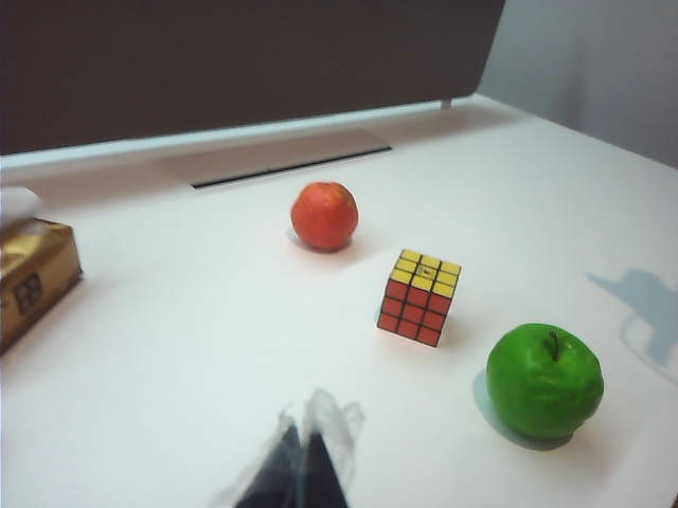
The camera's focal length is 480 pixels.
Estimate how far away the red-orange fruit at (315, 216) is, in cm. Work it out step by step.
Real size ~ 7.3 cm
Opposite edges: (290, 216), (358, 216)
Size in the image = 358 - 290 = 68 px
Distance from the camera = focal length * real size / size in the image = 480 * 7.3 / 68 = 51.5 cm
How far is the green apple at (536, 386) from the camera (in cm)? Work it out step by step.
Real size ~ 8.4 cm
Opposite edges: (502, 421), (582, 341)
Size in the image = sqrt((582 - 502)**2 + (421 - 341)**2) = 113 px
Distance from the camera = focal length * real size / size in the image = 480 * 8.4 / 113 = 35.7 cm
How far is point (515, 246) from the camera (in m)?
0.613
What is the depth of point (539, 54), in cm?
130.5
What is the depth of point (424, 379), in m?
0.400
